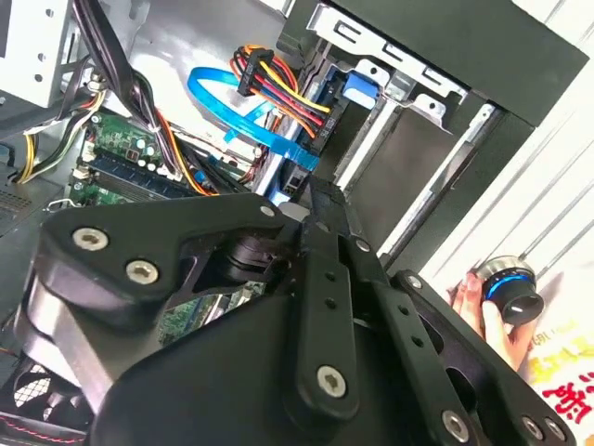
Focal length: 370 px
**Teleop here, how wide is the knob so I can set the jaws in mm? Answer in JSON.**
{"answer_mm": 63}

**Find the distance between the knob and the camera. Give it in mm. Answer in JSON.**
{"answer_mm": 395}

